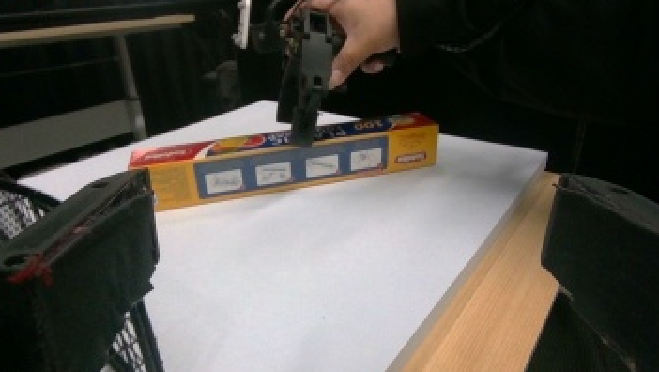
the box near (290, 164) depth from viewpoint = 17 inches
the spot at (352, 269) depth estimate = 13 inches
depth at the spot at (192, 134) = 25 inches
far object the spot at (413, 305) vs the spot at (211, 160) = the spot at (211, 160)
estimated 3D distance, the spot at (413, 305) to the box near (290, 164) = 8 inches
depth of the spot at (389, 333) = 11 inches
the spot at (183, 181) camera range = 16 inches
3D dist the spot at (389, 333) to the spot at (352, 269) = 3 inches
